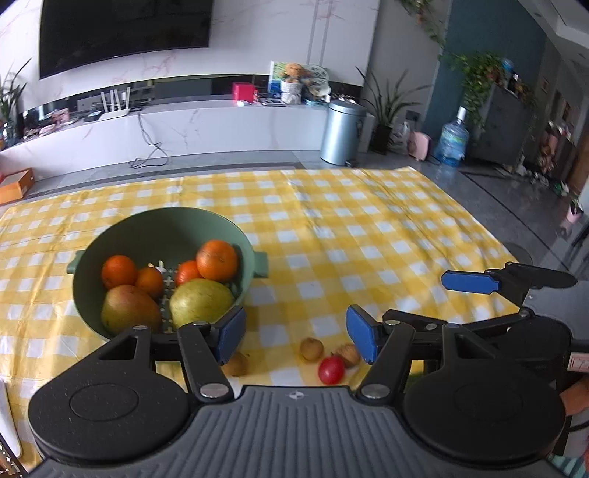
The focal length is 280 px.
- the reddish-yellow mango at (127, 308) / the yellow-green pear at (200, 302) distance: 0.075 metres
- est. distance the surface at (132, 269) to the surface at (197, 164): 1.383 metres
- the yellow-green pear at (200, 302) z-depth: 0.246 metres
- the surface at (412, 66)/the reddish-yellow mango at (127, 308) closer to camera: the reddish-yellow mango at (127, 308)
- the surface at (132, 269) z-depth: 0.271 metres
